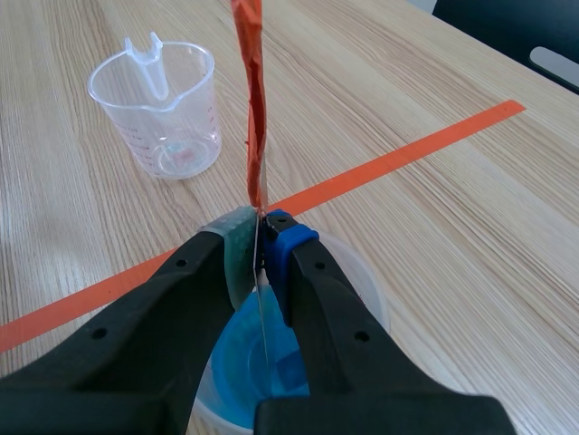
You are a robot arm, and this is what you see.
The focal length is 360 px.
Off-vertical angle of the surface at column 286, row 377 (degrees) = 85
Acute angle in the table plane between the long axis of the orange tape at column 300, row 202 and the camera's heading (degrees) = 66
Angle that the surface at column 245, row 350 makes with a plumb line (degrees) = 64
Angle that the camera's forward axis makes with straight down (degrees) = 36
